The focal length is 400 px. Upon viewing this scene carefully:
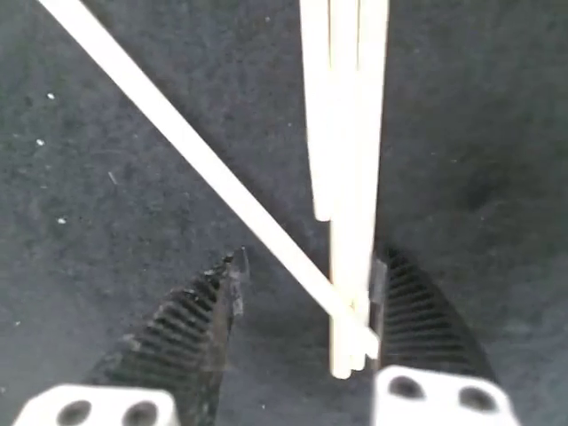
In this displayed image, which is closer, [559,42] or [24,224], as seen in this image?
[559,42]

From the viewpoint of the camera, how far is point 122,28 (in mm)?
93

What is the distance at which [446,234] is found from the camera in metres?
0.119

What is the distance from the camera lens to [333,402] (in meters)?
0.154

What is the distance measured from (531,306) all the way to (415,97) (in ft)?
0.269

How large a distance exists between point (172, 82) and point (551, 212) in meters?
0.109

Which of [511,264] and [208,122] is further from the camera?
[511,264]

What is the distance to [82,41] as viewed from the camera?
0.094 meters

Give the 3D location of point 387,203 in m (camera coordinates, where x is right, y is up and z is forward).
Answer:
(0.031, 0.001, 0.114)

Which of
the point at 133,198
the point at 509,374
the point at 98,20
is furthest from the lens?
the point at 509,374

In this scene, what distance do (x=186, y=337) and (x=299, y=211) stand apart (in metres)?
0.046

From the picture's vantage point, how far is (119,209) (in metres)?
0.114

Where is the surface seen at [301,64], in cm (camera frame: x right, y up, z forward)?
(0.5, 3.4, 9.6)

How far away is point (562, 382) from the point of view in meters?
0.147

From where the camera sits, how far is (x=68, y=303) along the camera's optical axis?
130mm

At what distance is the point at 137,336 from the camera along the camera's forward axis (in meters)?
0.091

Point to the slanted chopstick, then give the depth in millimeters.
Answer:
(186, 150), 105 millimeters

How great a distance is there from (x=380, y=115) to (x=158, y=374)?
78 mm
